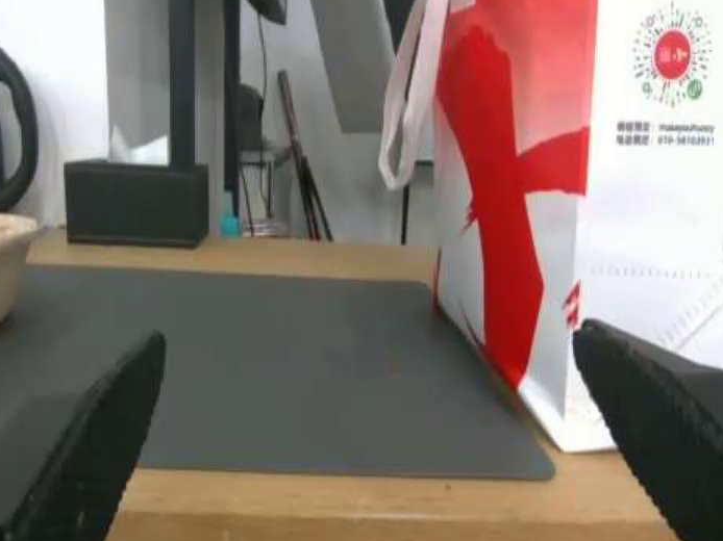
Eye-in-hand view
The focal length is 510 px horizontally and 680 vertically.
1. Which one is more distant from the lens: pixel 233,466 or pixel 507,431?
pixel 507,431
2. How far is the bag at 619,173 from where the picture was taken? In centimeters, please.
31.5
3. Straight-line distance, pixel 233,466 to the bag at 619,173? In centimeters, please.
26.4
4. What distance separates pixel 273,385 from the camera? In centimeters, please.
39.1
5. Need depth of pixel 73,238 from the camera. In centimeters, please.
76.6
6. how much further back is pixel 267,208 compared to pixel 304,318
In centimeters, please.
163.8
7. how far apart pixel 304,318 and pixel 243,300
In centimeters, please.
8.9
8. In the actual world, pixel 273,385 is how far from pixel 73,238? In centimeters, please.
54.6
